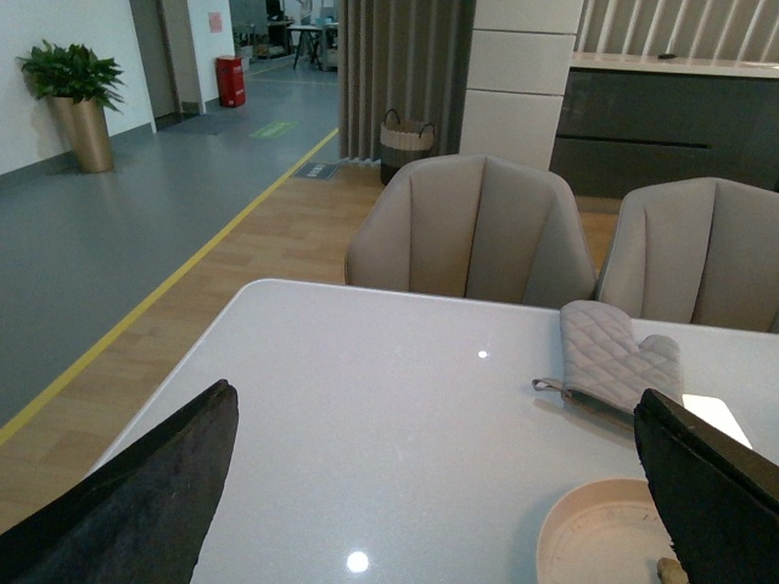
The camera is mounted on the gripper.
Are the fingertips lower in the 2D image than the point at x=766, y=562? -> no
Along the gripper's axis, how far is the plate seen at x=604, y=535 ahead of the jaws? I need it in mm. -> 190
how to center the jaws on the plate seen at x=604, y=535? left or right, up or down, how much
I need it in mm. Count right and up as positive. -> 185, -331
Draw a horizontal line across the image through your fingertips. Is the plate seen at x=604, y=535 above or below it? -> below
